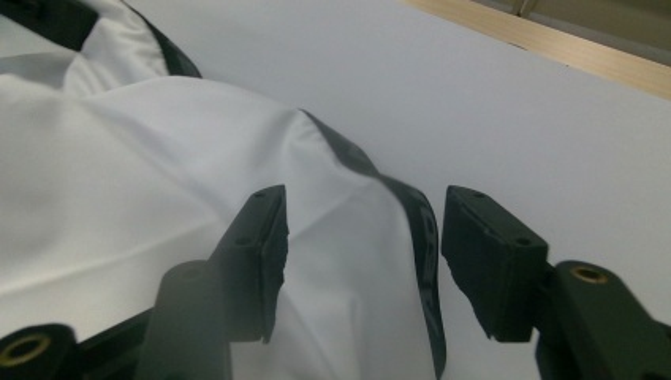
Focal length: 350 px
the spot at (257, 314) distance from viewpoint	2.8 inches
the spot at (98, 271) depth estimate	6.6 inches
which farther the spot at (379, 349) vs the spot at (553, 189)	The spot at (553, 189)
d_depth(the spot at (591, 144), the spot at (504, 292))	6.1 inches
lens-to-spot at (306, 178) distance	7.5 inches
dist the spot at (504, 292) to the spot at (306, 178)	5.2 inches
